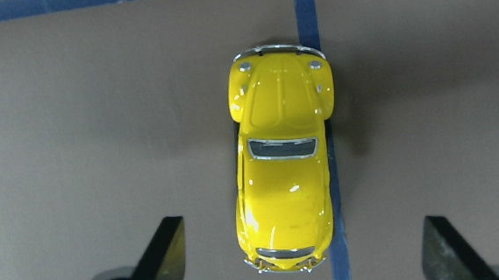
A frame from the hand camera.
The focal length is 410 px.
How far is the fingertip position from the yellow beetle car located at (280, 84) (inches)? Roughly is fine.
It measures 2 in.
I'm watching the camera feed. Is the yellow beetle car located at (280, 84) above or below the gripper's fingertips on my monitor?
In the image, the yellow beetle car located at (280, 84) is above the gripper's fingertips.
